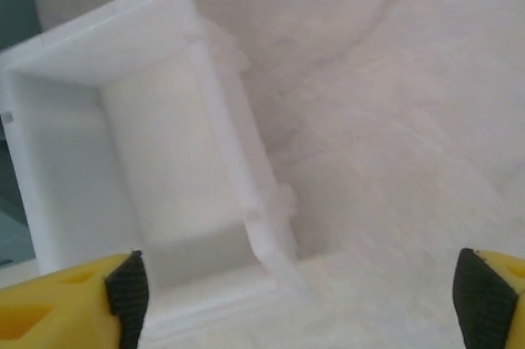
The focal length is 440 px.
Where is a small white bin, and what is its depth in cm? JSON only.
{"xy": [136, 147], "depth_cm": 29.6}
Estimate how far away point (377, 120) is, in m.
0.264
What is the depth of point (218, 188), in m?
0.282
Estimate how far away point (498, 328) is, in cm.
7.5
